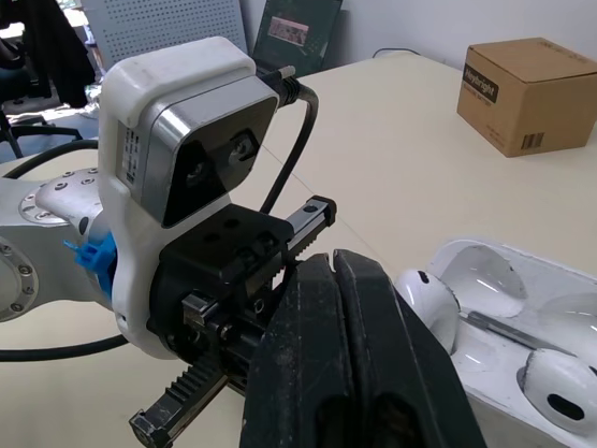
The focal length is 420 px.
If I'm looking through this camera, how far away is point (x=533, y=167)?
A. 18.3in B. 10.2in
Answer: A
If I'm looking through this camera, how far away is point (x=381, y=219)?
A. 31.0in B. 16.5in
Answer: B
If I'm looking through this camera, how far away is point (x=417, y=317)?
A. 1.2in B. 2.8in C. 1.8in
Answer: B
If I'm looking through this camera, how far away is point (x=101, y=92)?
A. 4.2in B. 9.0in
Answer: A
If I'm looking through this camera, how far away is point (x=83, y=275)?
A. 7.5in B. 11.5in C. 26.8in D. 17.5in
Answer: A
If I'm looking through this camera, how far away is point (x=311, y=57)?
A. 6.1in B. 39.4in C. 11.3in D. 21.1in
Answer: B
